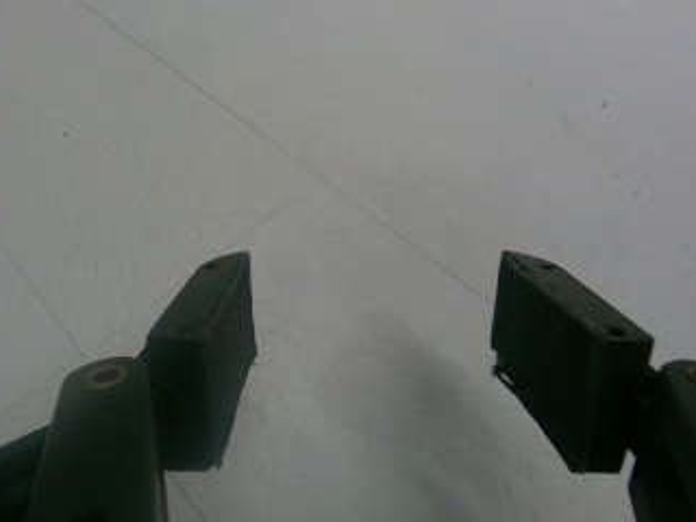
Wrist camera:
- Does the spot at pixel (440, 185) fall at a range of less than 9.3 centimeters from the camera?
- No.
- Is it the spot at pixel (22, 473) or the spot at pixel (125, 151) that's farther from the camera?
- It would be the spot at pixel (125, 151).
- Distance from the spot at pixel (499, 353) to the spot at pixel (479, 390)?
- It comes to 3.1 centimeters.
- Not the pixel distance, the real one: how far is the spot at pixel (440, 185) from the spot at pixel (70, 453)?
- roughly 13.8 centimeters
- From the camera, how far is the spot at pixel (479, 390)?
- It's 12.7 centimeters away.
- the depth at the spot at pixel (603, 218)?
- Depth: 16.0 centimeters.
